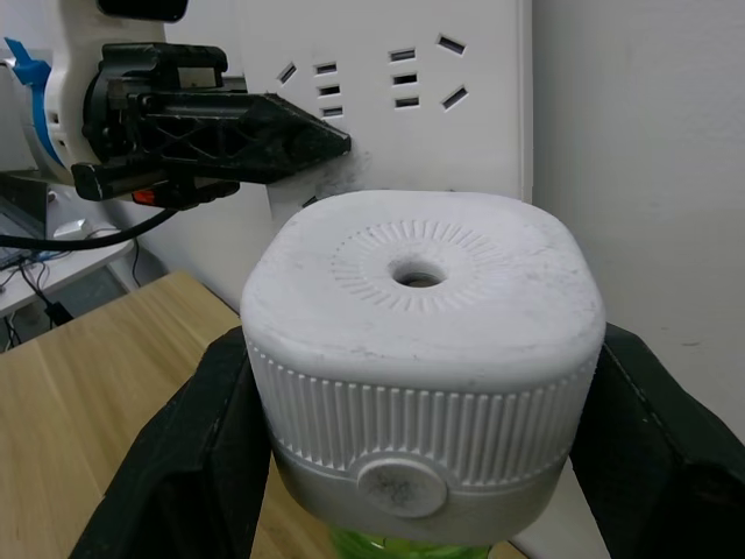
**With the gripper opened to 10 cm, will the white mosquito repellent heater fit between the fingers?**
yes

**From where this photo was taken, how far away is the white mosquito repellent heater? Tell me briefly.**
6.1 cm or so.

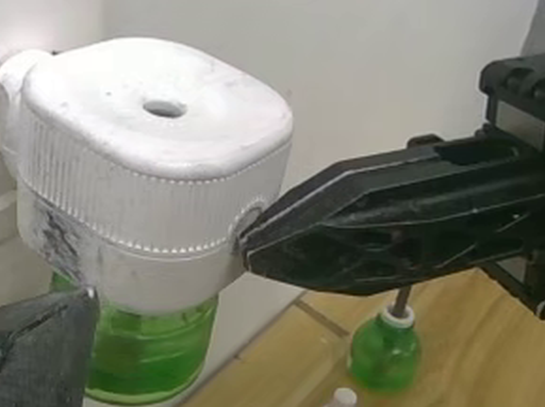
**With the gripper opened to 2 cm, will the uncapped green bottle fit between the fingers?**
no

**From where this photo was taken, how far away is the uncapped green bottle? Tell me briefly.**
43.2 cm or so.

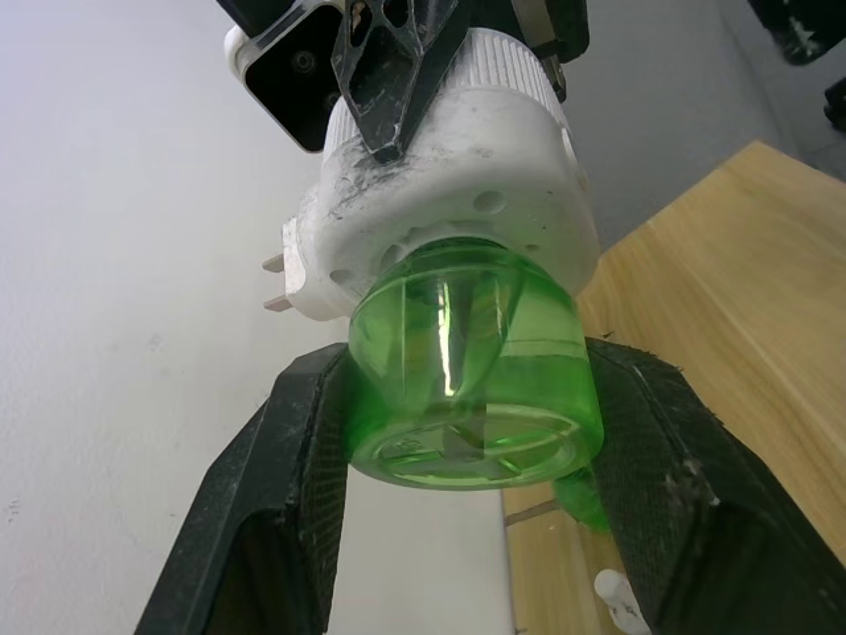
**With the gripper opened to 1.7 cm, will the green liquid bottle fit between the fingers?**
no

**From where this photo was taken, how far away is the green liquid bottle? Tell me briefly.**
7.3 cm or so.

